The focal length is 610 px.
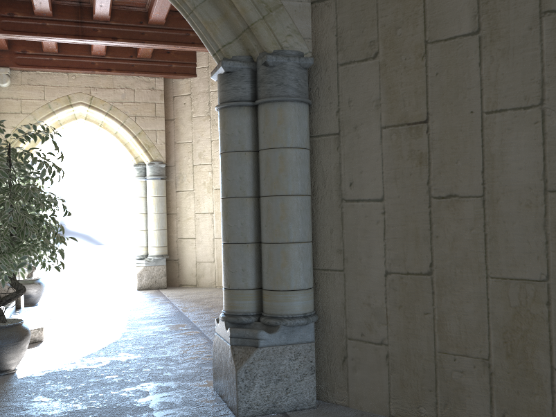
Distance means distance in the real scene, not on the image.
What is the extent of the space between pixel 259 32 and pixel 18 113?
238 inches

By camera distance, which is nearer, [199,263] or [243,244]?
[243,244]

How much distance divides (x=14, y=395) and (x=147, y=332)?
1865 mm

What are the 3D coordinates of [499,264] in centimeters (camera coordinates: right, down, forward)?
(90, 23, 247)

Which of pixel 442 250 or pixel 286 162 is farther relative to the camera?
pixel 286 162

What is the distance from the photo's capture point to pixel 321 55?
10.2ft

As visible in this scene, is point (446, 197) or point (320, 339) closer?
point (446, 197)

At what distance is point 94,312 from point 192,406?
147 inches

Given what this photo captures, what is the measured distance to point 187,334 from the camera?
5074mm

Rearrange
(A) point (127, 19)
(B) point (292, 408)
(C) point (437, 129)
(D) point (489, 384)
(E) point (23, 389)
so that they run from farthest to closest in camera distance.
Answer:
(A) point (127, 19)
(E) point (23, 389)
(B) point (292, 408)
(C) point (437, 129)
(D) point (489, 384)

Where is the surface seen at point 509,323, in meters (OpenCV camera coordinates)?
(0.94, 0.46, 2.44)

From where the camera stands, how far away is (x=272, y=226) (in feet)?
9.86

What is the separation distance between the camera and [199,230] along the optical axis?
8.61 m

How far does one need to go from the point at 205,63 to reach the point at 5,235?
526cm

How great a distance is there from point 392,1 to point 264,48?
65 cm

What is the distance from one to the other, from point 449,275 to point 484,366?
403 millimetres

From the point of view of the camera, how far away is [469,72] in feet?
8.38

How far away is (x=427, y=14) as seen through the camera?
269 cm

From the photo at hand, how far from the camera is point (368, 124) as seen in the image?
292 cm

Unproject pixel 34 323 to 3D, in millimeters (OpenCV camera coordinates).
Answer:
(-2043, 965, 5216)

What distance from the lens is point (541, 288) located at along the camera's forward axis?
235cm

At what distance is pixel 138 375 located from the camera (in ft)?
12.4

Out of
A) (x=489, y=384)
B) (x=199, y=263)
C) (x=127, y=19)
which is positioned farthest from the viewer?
(x=199, y=263)
